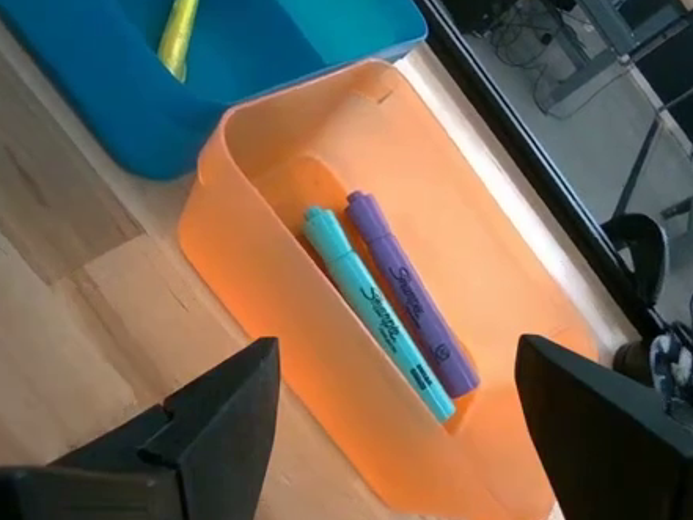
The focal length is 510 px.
How far does the teal marker at pixel (376,307) sit from the gripper fingertips? 5.4 inches
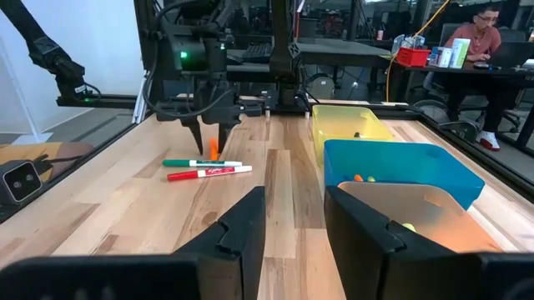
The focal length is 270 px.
How far does the red marker at pixel (209,174) sit from the gripper fingertips? 14.1 inches
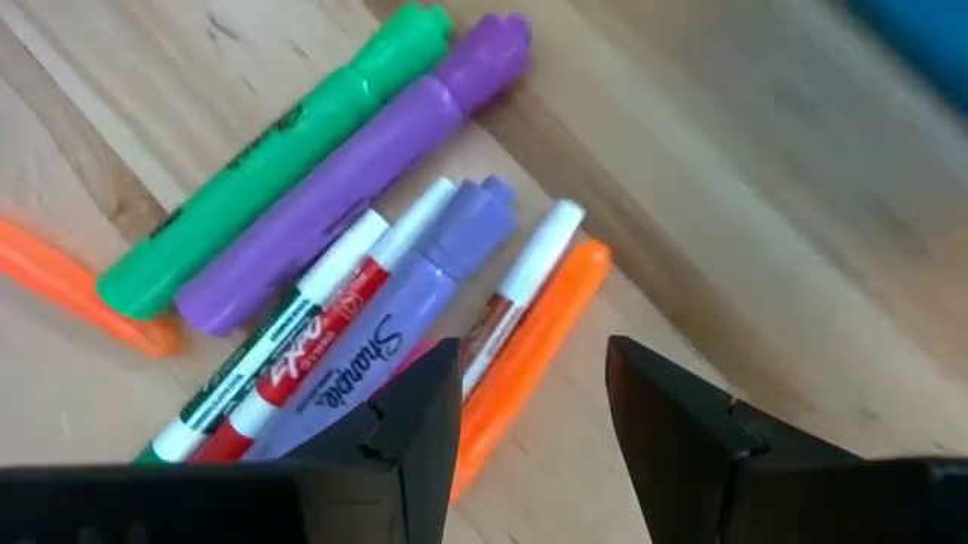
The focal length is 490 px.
How far does the orange marker at pixel (521,363) sit from the gripper fingertips? 1.0 inches
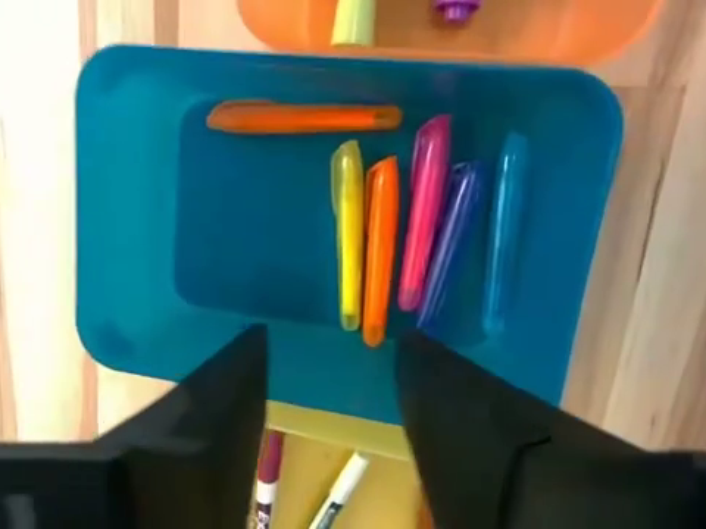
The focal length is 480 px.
How far does the blue tray at pixel (138,191) sit from the gripper fingertips? 5.5 inches
